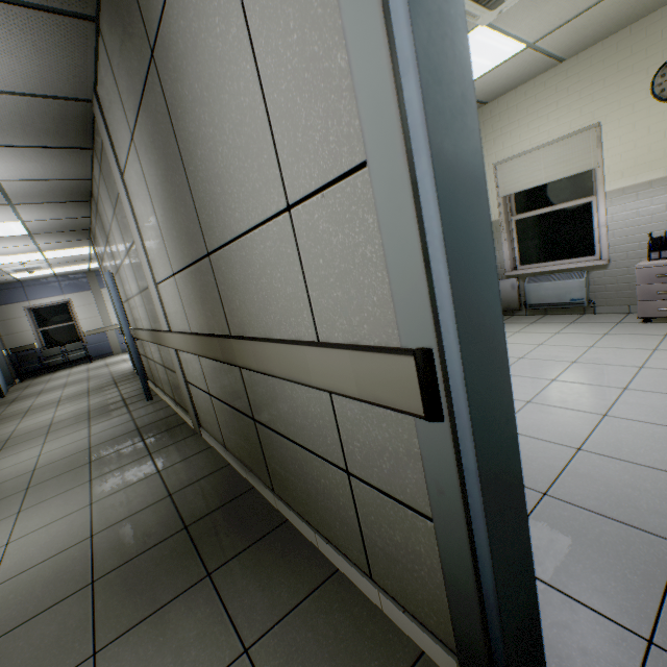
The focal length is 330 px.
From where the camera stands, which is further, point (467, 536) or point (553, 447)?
point (553, 447)

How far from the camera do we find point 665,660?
103 centimetres

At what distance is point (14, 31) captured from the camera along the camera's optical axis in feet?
7.07

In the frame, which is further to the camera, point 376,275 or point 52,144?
point 52,144

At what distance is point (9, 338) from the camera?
11.4m

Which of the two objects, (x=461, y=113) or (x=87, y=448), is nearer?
(x=461, y=113)

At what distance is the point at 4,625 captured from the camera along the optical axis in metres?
1.69

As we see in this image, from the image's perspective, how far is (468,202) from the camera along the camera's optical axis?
0.74m

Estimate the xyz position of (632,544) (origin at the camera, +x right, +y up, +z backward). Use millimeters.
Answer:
(1256, -888, -1403)

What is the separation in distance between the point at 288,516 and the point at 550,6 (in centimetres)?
483

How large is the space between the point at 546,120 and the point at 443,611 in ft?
18.9

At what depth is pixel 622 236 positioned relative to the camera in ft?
14.0

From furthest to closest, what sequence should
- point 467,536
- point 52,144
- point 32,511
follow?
point 52,144
point 32,511
point 467,536

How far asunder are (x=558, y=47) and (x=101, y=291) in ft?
48.4

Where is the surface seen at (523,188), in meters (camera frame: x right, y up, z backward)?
(2.82, 2.15, -4.94)

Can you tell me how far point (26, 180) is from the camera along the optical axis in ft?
13.9

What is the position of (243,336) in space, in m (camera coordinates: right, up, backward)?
(-0.46, -0.01, -1.70)

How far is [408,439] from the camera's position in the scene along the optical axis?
0.97 m

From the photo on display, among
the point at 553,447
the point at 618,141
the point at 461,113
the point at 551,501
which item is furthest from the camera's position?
the point at 618,141

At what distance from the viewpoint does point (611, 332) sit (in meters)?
3.86

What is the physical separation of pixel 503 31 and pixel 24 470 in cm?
677

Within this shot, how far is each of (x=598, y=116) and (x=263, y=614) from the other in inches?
234

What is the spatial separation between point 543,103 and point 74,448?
24.4 ft
